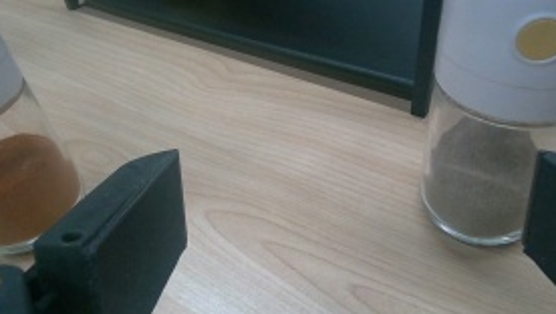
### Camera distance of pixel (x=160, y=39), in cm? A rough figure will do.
43

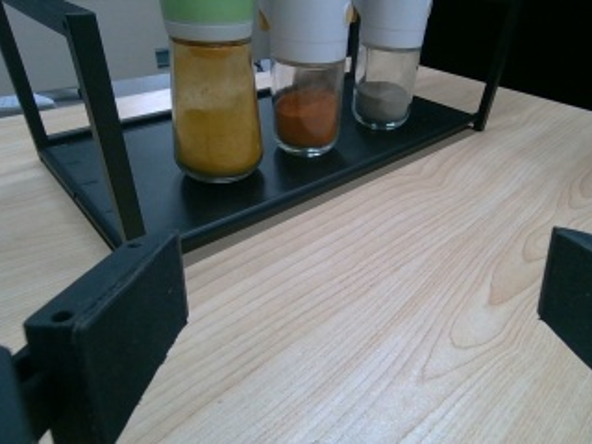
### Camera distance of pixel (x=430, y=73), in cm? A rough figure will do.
71

